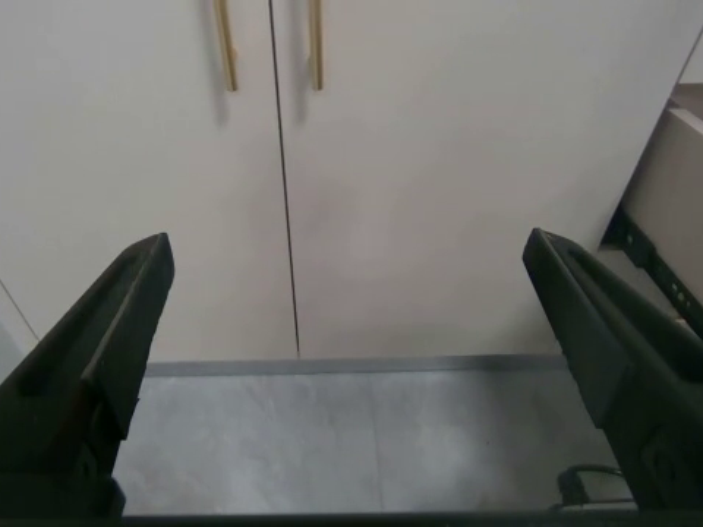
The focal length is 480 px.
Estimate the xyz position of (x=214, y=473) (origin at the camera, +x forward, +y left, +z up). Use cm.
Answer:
(67.1, 20.5, -31.3)

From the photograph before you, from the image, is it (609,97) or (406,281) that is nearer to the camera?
(609,97)

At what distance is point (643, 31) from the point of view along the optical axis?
1.460 ft

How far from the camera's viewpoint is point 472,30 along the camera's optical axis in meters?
0.43

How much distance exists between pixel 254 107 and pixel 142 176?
0.481ft

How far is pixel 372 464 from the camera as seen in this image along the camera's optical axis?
69.7 cm

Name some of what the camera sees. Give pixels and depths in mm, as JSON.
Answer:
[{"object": "cabinet doors", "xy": [274, 174], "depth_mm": 504}]

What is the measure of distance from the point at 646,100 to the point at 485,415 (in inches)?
19.68

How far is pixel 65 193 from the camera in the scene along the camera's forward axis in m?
0.49

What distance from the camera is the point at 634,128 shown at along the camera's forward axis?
20.12 inches

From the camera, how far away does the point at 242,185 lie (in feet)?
1.67

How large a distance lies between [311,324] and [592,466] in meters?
0.46

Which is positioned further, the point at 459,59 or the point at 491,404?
the point at 491,404

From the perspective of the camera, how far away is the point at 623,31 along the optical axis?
1.452 ft

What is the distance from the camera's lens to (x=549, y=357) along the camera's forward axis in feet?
2.67

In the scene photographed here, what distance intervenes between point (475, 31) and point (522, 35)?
0.04 metres

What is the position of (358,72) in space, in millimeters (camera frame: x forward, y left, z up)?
(442, -4, 179)
